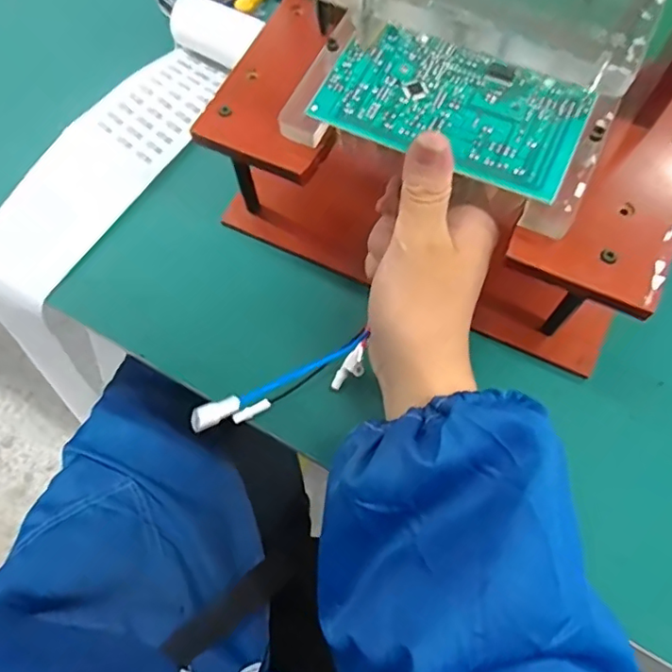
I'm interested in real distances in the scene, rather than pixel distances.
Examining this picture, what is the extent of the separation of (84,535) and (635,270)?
1.459 ft

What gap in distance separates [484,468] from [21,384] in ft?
3.719

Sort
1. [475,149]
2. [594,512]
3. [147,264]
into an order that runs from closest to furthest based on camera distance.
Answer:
1. [475,149]
2. [594,512]
3. [147,264]

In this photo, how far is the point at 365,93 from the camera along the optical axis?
287 mm

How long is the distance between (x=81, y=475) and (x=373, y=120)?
1.276 ft

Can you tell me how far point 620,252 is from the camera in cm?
27.1

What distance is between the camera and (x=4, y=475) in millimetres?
1094

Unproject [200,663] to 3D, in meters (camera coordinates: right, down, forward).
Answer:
(-0.090, 0.219, 0.380)

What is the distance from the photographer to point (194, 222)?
40.1 centimetres

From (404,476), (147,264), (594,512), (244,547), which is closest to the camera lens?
(404,476)

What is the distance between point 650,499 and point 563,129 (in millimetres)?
207

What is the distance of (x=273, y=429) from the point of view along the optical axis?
13.61 inches

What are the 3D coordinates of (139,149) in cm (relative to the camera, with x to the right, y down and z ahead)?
(-14.1, -13.4, 40.9)

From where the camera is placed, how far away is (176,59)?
1.434 feet

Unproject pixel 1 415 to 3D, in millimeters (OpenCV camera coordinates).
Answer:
(-665, 158, 1133)

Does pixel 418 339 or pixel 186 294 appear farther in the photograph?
pixel 186 294

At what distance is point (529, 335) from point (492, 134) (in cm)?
13.3

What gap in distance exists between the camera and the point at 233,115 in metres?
0.309

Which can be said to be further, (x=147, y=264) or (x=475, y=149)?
(x=147, y=264)

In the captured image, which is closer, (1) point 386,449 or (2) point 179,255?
(1) point 386,449

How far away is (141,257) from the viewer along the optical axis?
393 mm

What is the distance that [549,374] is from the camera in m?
0.348

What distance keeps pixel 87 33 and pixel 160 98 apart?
36.8 cm
